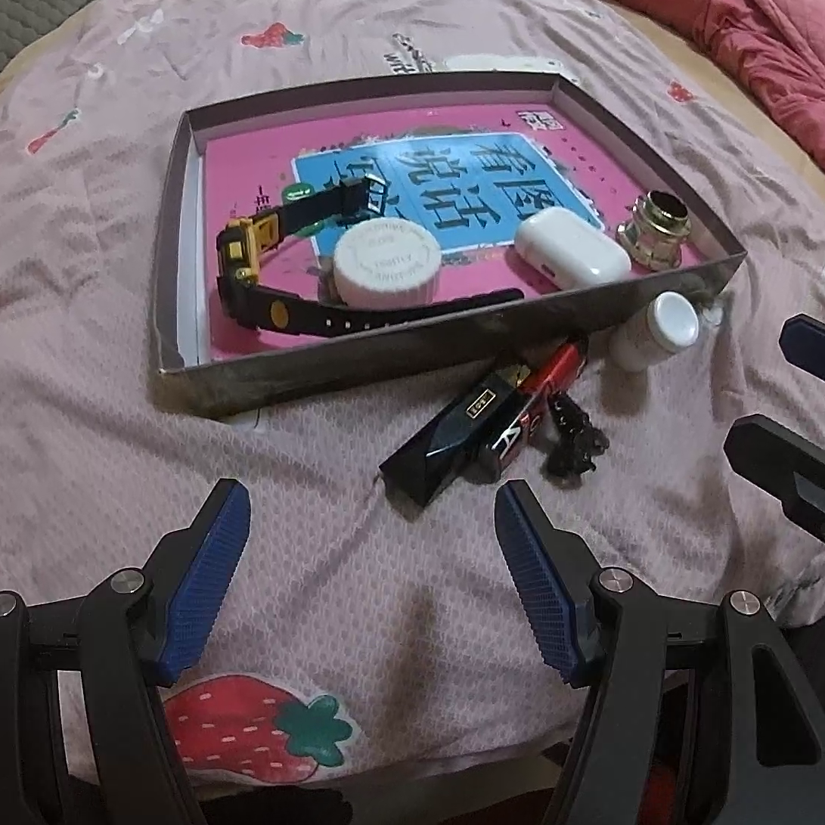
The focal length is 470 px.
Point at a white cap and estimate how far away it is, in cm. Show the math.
Position in the image: (385, 264)
Edges: (332, 263), (441, 263)
Size in pixels = 441 - 332 = 109 px
True size ~ 4.8 cm
Depth = focal length * true size / size in pixels = 470 * 4.8 / 109 = 20.7 cm
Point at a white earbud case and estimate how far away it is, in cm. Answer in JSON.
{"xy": [570, 245], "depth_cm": 20.6}
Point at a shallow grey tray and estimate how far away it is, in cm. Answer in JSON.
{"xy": [377, 373], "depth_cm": 19.1}
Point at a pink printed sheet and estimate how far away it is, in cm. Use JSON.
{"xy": [7, 317], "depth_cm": 21.2}
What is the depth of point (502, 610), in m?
0.148
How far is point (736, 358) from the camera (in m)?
0.191
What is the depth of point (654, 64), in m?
0.430
